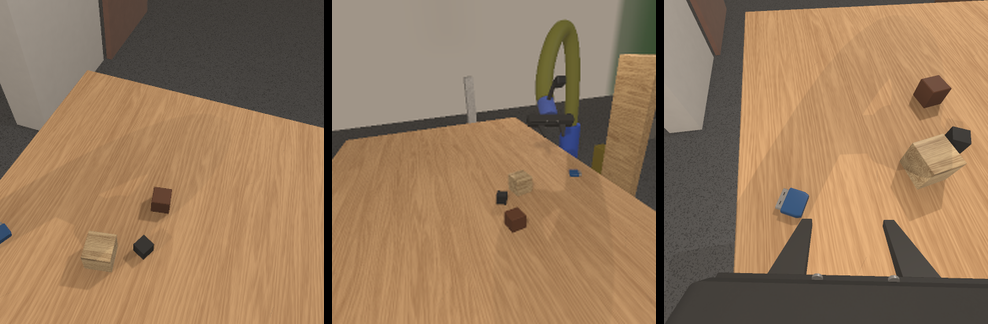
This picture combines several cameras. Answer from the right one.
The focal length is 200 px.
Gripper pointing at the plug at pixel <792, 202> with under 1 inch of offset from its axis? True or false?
false
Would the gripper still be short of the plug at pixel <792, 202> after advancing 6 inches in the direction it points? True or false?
false
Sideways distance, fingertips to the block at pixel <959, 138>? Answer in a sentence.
In the left-right direction, the block at pixel <959, 138> is displaced from the claw by 6.8 inches to the right.
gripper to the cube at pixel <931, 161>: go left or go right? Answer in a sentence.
Aligning the TCP with the cube at pixel <931, 161> requires a shift to the right.
